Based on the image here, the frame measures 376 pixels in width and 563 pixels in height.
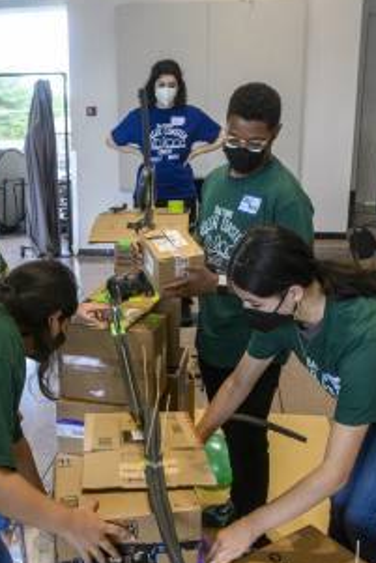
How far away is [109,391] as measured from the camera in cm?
170

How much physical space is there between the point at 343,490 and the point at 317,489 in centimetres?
36

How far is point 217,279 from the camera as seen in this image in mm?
1734

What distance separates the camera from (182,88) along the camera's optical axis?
12.2 feet

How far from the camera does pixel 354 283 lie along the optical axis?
1.28 m

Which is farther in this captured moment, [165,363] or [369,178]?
[369,178]

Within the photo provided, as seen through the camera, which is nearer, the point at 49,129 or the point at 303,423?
the point at 303,423

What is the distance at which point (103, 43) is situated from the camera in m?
5.62

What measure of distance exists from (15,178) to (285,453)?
618 centimetres

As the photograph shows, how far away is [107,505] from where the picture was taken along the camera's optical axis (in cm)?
114

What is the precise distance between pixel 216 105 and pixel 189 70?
413mm

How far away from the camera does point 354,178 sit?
7106 millimetres

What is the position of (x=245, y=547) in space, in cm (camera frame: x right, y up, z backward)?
(11, -53, -117)

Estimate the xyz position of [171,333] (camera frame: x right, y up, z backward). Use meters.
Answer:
(-0.06, -0.18, -2.04)

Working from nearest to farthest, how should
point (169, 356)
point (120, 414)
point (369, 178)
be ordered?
point (120, 414)
point (169, 356)
point (369, 178)

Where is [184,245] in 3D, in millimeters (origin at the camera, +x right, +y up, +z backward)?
(-15, 100, -1669)

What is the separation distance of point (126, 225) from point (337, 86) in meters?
4.23

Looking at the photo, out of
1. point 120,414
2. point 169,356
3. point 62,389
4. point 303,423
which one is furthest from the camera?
point 303,423

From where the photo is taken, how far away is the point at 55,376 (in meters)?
1.87

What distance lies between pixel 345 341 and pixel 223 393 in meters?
0.45

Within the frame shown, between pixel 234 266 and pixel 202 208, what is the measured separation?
79 centimetres

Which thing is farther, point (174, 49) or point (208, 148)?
point (174, 49)

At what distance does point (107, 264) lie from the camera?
18.9 feet
